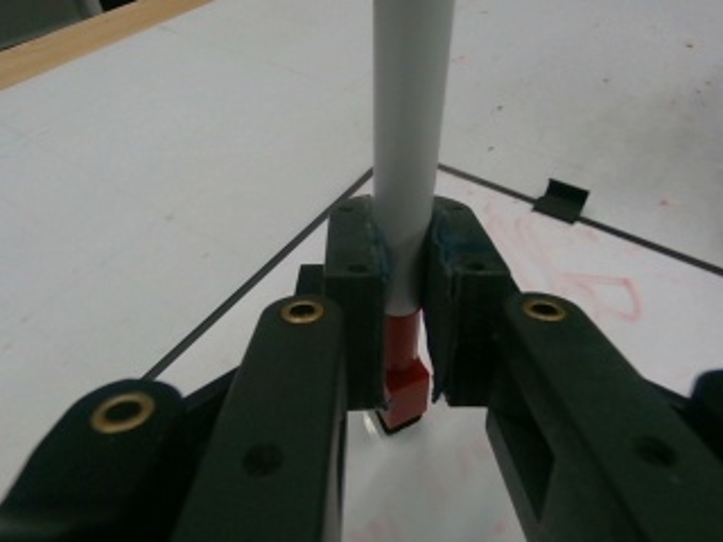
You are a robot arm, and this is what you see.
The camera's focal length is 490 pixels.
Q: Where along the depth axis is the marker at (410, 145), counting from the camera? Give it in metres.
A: 0.081 metres
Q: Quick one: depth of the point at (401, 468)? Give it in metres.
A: 0.123 metres
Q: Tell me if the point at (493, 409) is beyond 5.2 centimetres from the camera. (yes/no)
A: yes
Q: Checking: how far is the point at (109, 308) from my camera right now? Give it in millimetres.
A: 164 millimetres
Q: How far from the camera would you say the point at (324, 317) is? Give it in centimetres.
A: 7.3 centimetres
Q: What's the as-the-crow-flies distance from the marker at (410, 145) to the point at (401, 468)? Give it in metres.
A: 0.083 metres
